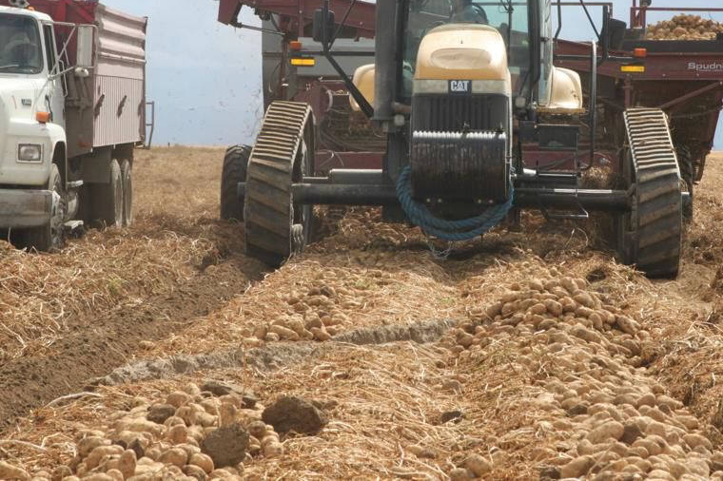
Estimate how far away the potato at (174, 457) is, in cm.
1001.6
